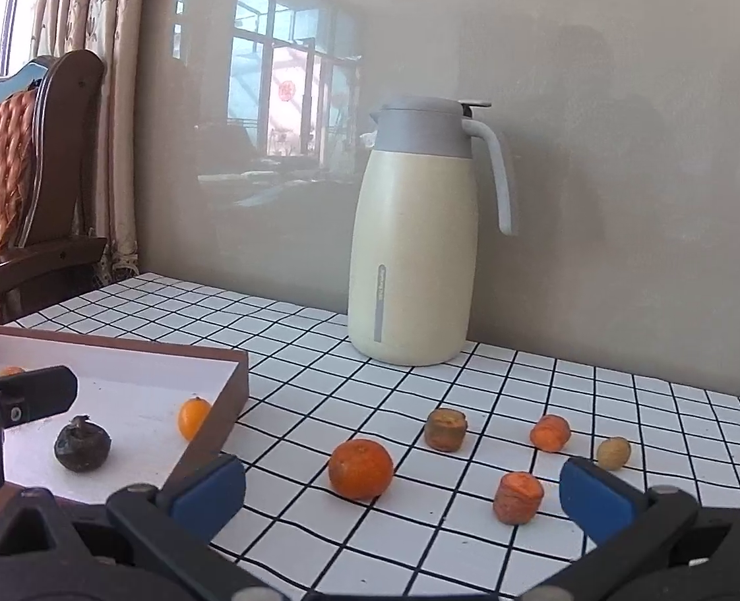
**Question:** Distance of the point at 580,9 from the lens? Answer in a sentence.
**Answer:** The distance from the camera to the point at 580,9 is 0.460 m.

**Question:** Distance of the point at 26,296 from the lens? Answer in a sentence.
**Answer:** The distance from the camera to the point at 26,296 is 0.649 m.

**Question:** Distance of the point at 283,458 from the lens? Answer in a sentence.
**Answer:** The distance from the camera to the point at 283,458 is 0.350 m.

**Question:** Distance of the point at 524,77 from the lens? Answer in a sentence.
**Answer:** The distance from the camera to the point at 524,77 is 0.512 m.

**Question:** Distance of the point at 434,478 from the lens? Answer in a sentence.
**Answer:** The distance from the camera to the point at 434,478 is 0.335 m.

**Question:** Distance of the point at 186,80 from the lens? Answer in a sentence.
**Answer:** The distance from the camera to the point at 186,80 is 0.715 m.

